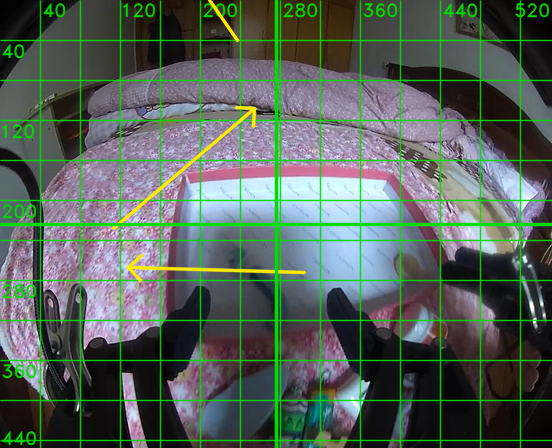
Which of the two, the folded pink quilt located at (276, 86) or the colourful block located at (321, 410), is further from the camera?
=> the folded pink quilt
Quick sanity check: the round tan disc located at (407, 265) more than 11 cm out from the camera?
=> yes
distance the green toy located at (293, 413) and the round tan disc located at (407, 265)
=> roughly 18 cm
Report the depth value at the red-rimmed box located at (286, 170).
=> roughly 24 cm
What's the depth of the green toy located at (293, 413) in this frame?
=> roughly 11 cm
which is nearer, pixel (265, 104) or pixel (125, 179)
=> pixel (125, 179)
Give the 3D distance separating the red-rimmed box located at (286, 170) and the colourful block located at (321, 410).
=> roughly 24 cm
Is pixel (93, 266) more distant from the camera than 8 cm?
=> yes
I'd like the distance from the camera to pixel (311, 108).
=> roughly 60 cm
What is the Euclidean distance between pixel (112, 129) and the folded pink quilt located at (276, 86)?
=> roughly 61 cm
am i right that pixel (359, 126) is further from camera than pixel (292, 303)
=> yes
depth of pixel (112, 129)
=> roughly 55 cm
